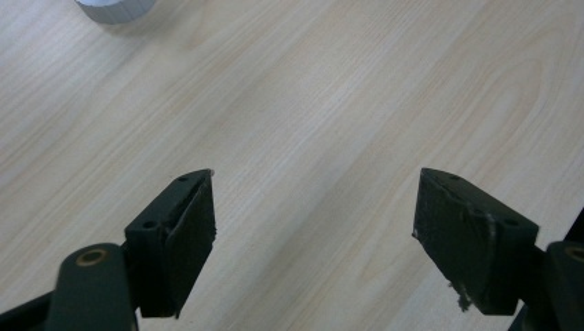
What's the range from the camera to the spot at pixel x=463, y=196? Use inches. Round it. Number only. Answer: 3
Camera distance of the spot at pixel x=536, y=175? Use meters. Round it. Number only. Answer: 0.16
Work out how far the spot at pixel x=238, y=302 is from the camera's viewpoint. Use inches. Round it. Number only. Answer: 6
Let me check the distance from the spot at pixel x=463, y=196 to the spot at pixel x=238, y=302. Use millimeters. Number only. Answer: 120
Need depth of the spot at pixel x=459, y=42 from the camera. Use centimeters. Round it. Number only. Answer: 19
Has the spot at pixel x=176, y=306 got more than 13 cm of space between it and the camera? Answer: No.
